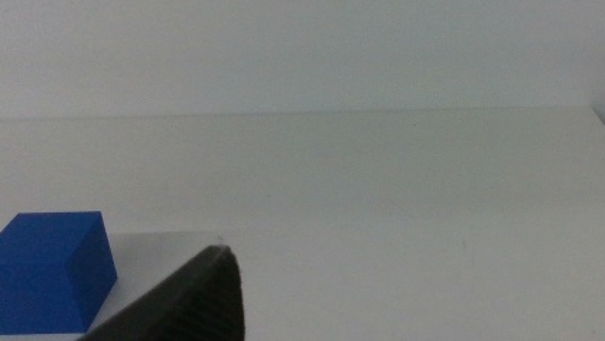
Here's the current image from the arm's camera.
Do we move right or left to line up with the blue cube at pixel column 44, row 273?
left
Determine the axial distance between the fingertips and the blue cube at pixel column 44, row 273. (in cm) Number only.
20
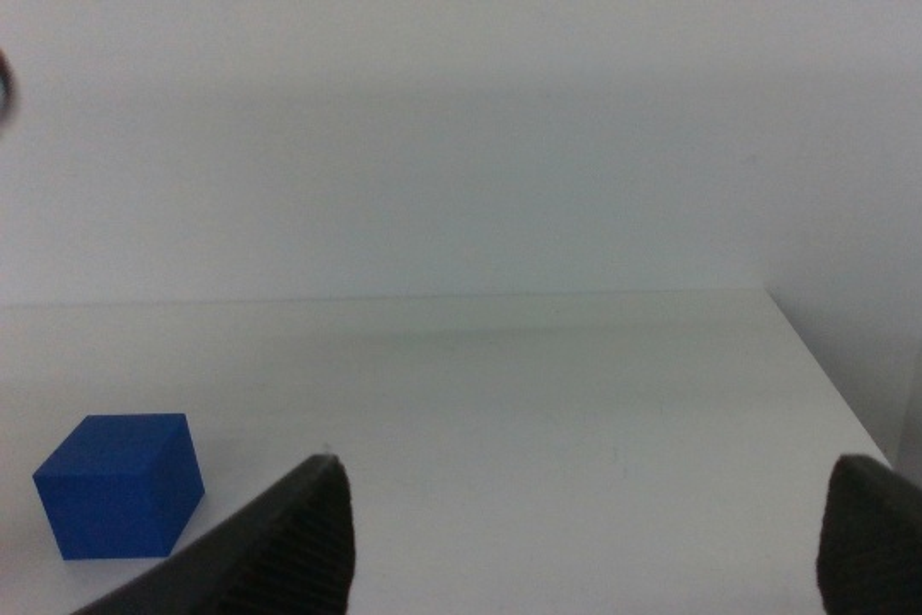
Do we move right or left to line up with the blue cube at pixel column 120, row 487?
left
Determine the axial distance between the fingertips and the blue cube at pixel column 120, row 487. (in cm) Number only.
20
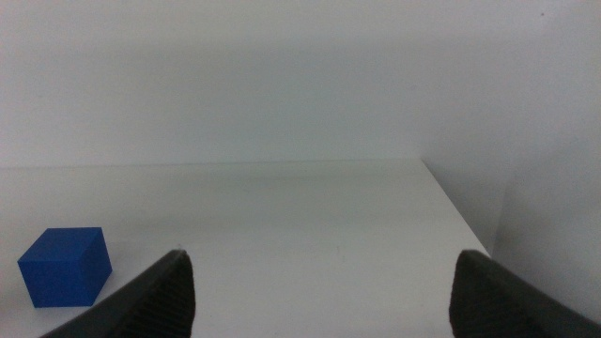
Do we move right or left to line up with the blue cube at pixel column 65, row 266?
left
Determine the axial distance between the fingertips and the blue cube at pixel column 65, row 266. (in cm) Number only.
20
